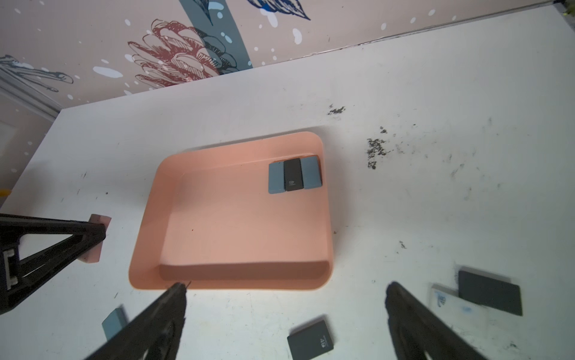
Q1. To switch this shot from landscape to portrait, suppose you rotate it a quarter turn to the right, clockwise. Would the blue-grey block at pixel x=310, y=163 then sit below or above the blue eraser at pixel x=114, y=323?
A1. below

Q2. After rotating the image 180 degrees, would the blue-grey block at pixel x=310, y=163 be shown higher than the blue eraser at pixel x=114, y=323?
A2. no

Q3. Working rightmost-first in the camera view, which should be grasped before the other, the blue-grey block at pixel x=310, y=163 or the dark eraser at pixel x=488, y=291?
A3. the dark eraser

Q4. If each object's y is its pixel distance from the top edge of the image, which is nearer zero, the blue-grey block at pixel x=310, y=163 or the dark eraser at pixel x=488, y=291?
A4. the blue-grey block

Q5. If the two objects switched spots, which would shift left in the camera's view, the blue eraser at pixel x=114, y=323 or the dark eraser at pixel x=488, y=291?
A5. the dark eraser

